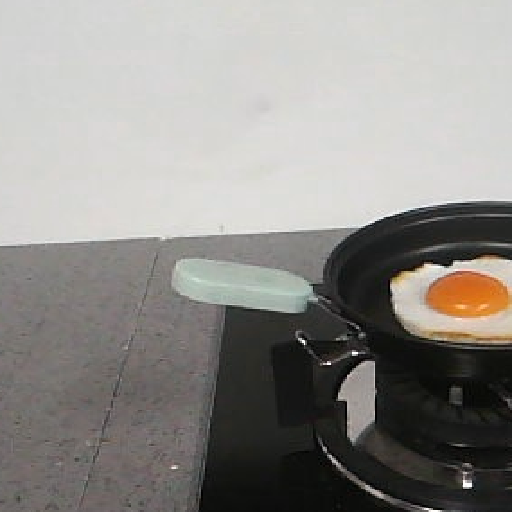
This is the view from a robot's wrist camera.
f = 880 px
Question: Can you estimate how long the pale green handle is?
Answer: 2.5 inches.

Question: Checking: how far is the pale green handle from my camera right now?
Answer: 15.2 inches.

